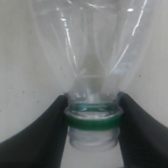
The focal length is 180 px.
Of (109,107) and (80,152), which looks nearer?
(109,107)

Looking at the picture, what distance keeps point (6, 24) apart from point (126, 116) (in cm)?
10.8

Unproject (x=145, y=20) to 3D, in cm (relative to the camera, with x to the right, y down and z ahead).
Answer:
(4.2, -4.3, 12.3)

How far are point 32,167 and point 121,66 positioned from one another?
0.290 feet

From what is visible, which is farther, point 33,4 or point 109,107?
point 33,4

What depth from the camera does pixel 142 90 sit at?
0.128 metres

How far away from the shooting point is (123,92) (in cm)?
13.1

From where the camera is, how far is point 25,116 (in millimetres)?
144

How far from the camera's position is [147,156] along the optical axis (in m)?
0.066

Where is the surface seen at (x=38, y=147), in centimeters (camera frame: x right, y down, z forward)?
(-1.7, 2.4, 7.2)

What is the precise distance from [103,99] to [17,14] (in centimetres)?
8.7

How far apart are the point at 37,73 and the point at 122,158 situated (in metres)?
0.088

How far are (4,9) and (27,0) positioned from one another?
0.019 metres

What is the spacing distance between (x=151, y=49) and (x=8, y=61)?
4.08 inches

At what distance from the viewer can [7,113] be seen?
0.480 feet

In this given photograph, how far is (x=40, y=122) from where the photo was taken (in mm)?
89

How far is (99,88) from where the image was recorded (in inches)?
4.98

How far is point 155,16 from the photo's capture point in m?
0.121

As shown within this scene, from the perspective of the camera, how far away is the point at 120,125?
0.365 ft

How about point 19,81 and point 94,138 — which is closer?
point 94,138

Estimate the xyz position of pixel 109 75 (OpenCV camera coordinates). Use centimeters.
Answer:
(1.8, -0.6, 12.9)
